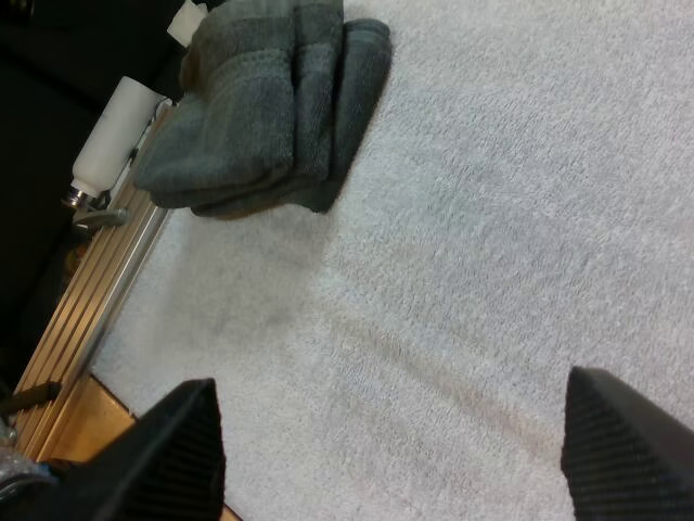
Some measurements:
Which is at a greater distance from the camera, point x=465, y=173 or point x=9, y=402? I think point x=9, y=402.
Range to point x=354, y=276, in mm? Somewhere near 463 mm.
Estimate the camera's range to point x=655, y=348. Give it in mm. Roughly 333 mm from the viewpoint.
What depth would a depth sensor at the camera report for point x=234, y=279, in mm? 533 mm from the camera.
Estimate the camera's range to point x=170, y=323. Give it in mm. Looks like 558 mm.
